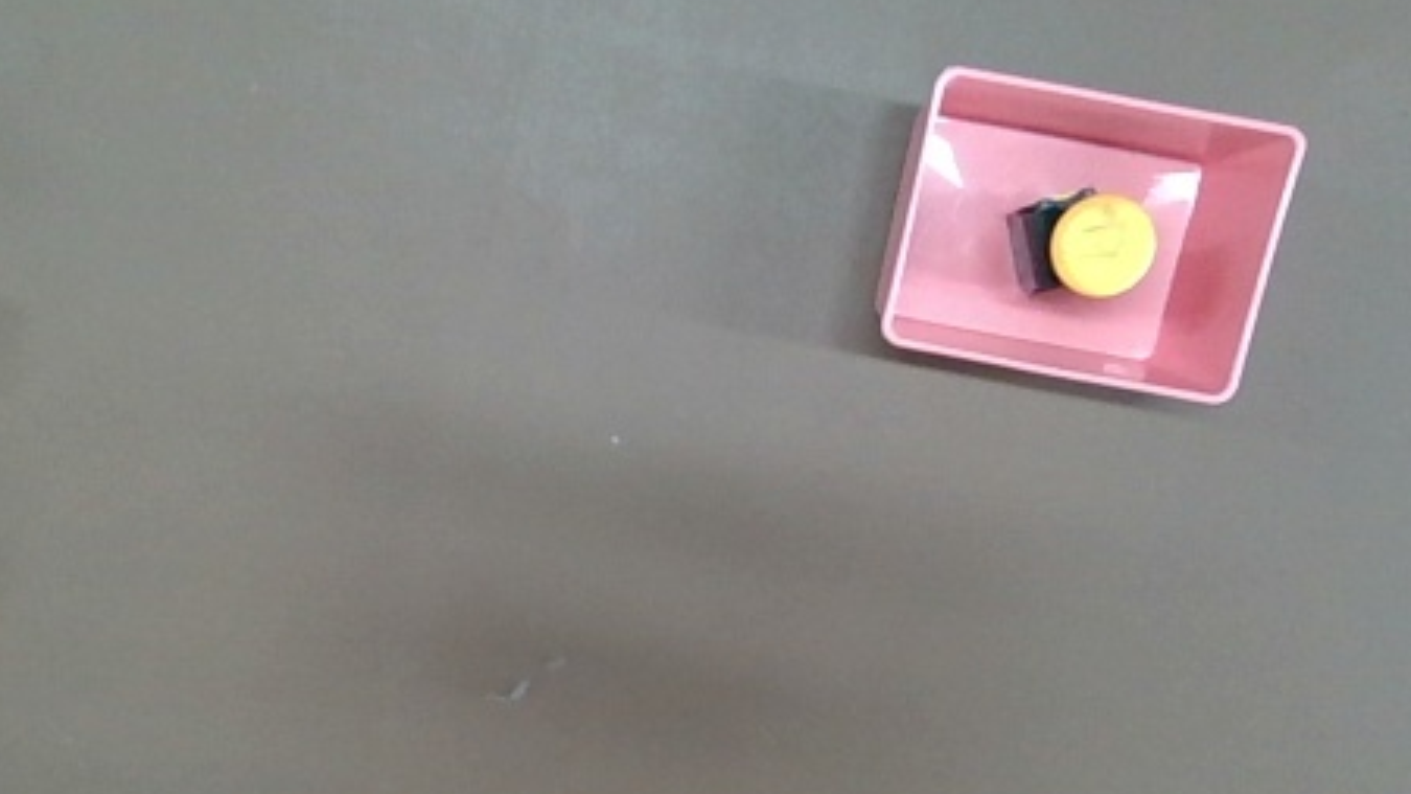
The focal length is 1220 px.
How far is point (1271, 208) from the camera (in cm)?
48.0
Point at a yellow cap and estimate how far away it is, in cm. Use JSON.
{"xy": [1105, 240], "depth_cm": 46.5}
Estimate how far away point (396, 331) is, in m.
0.569
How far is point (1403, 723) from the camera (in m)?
0.580
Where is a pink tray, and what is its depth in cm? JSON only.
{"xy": [1001, 142], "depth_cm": 53.6}
